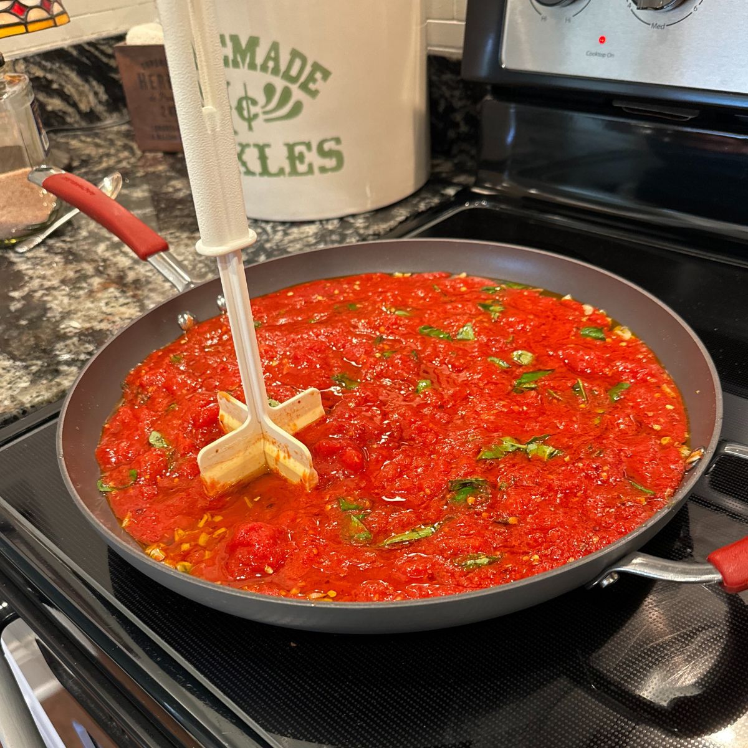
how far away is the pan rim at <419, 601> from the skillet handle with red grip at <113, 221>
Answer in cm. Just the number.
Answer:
34.1
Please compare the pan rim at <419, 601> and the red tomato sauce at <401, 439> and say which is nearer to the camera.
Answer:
pan rim
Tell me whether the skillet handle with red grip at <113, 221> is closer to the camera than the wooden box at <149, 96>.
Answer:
yes
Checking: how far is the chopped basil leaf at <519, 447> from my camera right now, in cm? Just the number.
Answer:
57.1
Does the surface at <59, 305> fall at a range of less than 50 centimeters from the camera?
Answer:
no
